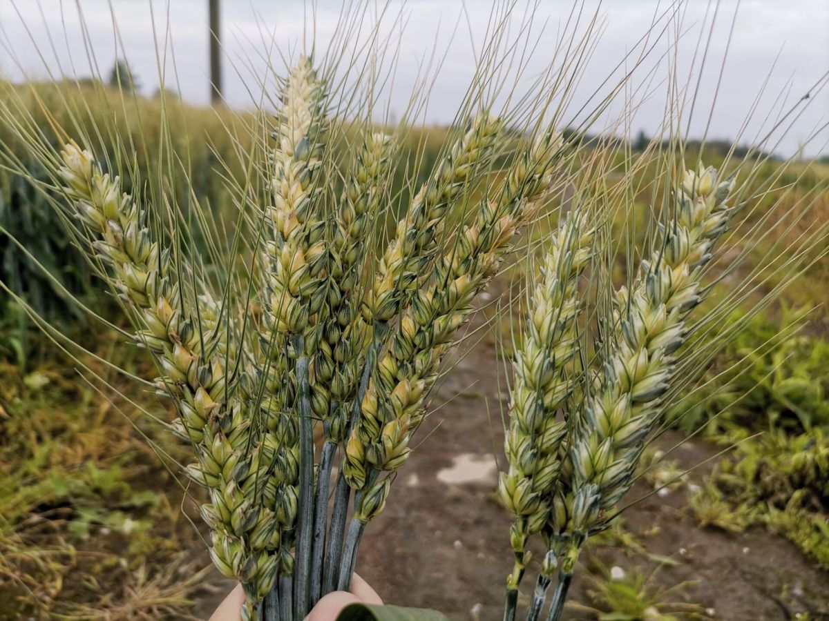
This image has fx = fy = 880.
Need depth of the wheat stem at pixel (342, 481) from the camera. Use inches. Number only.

8.9

